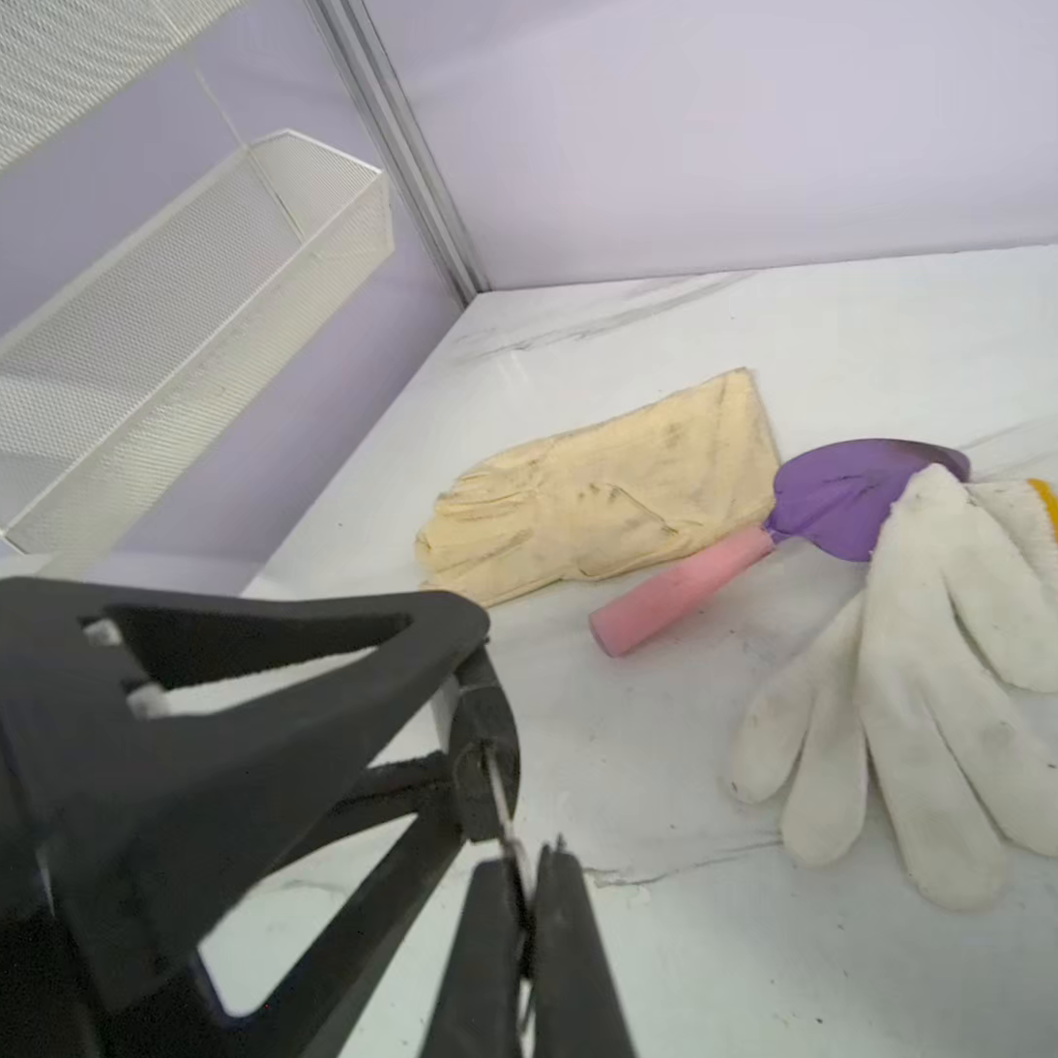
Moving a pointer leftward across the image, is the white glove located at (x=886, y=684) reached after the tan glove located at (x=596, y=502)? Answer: no
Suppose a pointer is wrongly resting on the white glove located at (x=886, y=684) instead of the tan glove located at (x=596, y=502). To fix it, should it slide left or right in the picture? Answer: left
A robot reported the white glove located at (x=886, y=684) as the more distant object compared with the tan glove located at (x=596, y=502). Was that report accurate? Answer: no
